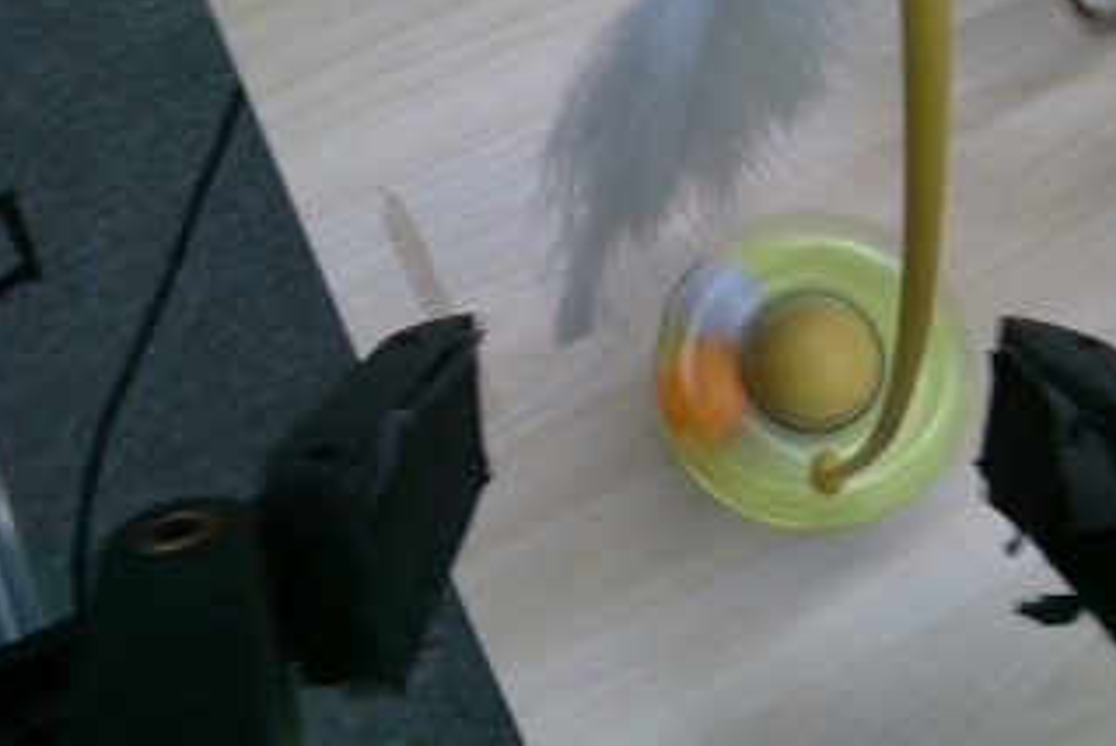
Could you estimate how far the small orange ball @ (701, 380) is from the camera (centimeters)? 20.2 cm.
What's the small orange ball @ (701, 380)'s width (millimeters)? Probably around 23 mm.
